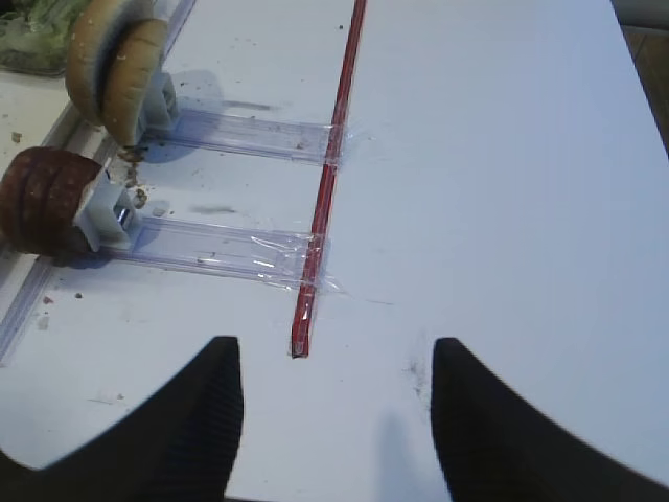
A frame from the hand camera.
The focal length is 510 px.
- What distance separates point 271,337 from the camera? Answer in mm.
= 304
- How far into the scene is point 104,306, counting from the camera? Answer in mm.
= 309
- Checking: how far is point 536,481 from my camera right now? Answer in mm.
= 65
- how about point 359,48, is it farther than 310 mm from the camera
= yes
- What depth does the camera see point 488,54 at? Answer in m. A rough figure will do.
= 0.48
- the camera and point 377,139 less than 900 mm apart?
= yes
